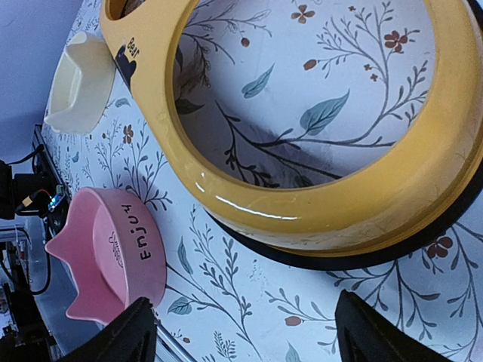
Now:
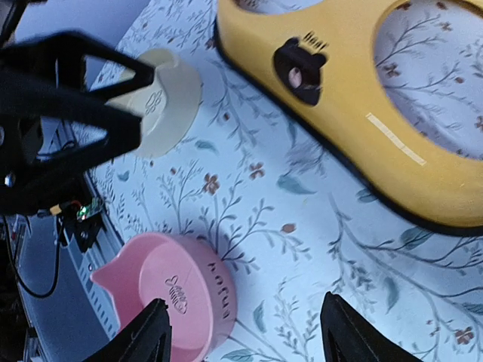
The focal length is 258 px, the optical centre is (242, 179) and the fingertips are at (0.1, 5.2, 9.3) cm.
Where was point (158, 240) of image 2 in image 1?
[93, 200]
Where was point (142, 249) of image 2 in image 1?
[85, 213]
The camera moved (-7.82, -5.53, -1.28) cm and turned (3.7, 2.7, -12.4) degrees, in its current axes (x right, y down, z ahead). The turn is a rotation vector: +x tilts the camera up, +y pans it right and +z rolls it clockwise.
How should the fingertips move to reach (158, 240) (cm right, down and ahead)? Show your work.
Same point in image 1: (93, 200)
Lens distortion: too large to triangulate
Estimated depth ≈ 22.3 cm
Right of the camera ≈ -7.8 cm
Down from the camera ≈ 5.6 cm
Offset = (right, down, depth) − fingertips = (-7.8, 5.6, 22.3) − (0.1, 5.2, 9.3) = (-7.9, 0.4, 13.0) cm
Would closing now pinch that exact spot? no
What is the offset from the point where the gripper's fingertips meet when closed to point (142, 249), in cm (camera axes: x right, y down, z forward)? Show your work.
Same point in image 1: (85, 213)
Lens distortion: too large to triangulate
Estimated depth ≈ 23.0 cm
Right of the camera ≈ -9.7 cm
Down from the camera ≈ 6.7 cm
Offset = (right, down, depth) − fingertips = (-9.7, 6.7, 23.0) − (0.1, 5.2, 9.3) = (-9.8, 1.5, 13.7) cm
Would closing now pinch that exact spot? no
